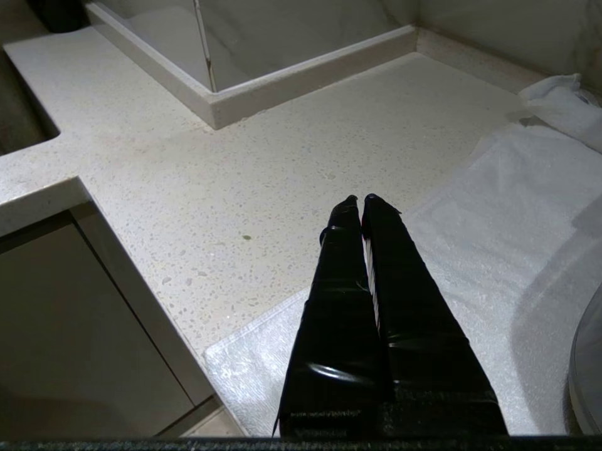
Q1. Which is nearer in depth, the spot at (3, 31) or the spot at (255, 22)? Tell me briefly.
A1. Should be the spot at (255, 22).

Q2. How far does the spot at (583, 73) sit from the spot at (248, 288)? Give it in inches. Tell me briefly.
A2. Around 20.7 inches, point to point.

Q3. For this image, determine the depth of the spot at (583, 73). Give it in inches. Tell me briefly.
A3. Depth: 20.5 inches.

